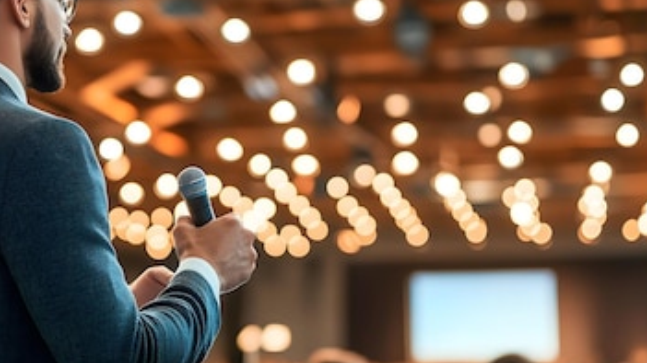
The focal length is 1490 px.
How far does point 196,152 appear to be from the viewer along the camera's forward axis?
695 inches

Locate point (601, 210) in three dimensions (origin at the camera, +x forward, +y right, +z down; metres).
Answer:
(18.85, 3.49, 0.37)

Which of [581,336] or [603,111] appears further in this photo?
[581,336]

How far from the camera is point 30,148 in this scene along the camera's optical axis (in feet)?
4.84

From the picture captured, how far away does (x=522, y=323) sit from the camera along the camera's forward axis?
26234 millimetres

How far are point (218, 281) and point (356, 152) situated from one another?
46.1ft

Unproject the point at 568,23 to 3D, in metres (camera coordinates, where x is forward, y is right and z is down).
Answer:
(12.58, 2.05, -1.32)

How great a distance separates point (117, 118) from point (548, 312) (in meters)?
13.0

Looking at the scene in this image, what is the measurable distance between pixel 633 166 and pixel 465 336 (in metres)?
6.84

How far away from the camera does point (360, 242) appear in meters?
23.3

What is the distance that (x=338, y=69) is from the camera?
13.6m

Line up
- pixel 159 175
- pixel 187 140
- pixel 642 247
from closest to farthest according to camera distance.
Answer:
pixel 159 175, pixel 187 140, pixel 642 247

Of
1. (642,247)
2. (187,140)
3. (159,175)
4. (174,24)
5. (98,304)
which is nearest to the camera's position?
(98,304)

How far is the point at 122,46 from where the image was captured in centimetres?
1244

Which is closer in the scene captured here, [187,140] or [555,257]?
[187,140]

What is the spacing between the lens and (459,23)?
12116 mm

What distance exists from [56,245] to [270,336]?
24.8 meters

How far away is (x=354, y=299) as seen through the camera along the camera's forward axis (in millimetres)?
27141

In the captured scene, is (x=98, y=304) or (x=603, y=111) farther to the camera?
(x=603, y=111)

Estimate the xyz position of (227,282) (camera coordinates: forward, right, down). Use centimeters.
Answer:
(163, -11, 11)

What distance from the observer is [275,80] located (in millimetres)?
12198

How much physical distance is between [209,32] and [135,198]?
455 cm

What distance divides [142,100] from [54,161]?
1432 centimetres
